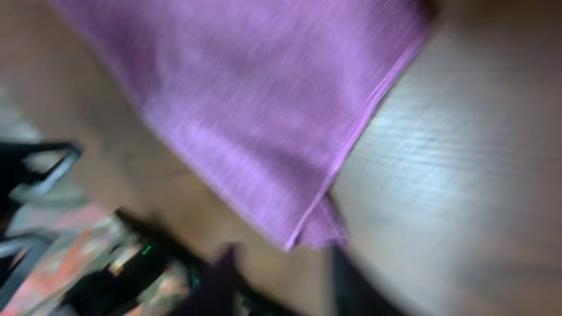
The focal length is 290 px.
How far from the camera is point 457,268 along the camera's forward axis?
15.8 centimetres

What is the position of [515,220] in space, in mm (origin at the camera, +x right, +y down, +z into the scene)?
(105, 28, 125)

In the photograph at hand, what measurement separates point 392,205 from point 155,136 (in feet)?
0.836

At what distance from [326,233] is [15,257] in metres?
0.208

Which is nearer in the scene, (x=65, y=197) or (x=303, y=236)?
(x=303, y=236)

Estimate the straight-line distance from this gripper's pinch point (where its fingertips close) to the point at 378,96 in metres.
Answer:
0.083

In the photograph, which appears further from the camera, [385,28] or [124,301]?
[124,301]

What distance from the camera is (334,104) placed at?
144 millimetres

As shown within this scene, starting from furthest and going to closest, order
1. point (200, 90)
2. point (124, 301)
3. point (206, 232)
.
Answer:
point (124, 301), point (206, 232), point (200, 90)

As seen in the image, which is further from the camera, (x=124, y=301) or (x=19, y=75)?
(x=19, y=75)

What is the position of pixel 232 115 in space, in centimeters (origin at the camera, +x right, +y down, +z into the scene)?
(-3.1, -2.7, 19.0)

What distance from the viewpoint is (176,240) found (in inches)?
19.49

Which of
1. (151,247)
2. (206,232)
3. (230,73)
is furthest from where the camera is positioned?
(151,247)

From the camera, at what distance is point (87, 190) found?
2.657 feet

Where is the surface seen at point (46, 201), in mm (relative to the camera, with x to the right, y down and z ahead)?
(-887, 171, 1076)

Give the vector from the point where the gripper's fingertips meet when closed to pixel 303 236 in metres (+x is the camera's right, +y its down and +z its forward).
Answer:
(0.019, 0.024, 0.117)

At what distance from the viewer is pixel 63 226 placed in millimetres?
1149

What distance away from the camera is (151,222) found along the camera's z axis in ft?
1.760

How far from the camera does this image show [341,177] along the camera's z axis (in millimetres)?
176

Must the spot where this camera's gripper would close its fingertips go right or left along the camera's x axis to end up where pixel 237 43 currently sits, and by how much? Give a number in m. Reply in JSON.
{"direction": "left", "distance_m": 0.023}

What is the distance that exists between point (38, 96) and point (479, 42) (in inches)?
28.34

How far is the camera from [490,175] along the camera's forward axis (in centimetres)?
12.1

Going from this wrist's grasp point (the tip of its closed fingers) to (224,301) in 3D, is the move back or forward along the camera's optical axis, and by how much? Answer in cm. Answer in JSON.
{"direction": "back", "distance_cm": 2.2}

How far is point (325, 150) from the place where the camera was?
163mm

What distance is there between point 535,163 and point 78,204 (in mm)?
1387

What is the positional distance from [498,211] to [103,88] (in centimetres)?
38.3

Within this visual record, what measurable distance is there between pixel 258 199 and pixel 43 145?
0.192 m
